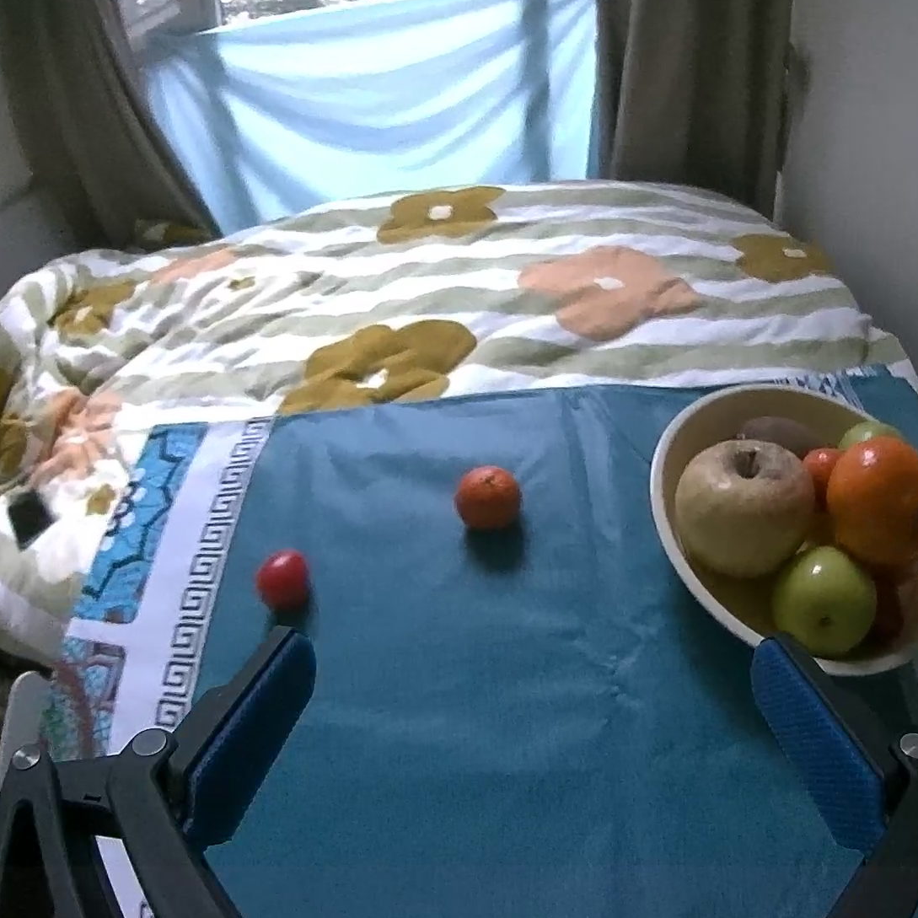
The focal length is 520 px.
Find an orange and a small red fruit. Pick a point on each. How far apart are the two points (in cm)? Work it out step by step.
Orange: at (883, 488), depth: about 19.3 cm
Small red fruit: at (489, 491), depth: about 27.7 cm
Gap in the image plane: about 17.9 cm
Depth gap = 27.7 - 19.3 = 8.4 cm
Straight-line distance = sqrt(gap in the image plane^2 + depth gap^2) = sqrt(17.9^2 + 8.4^2) = 19.8 cm
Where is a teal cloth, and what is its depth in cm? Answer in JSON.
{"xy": [531, 818], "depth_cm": 19.2}
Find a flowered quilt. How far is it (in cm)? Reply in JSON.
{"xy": [433, 293], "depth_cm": 78.5}
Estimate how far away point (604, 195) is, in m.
1.024
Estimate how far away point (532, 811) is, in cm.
19.5
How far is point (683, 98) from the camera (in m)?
1.040
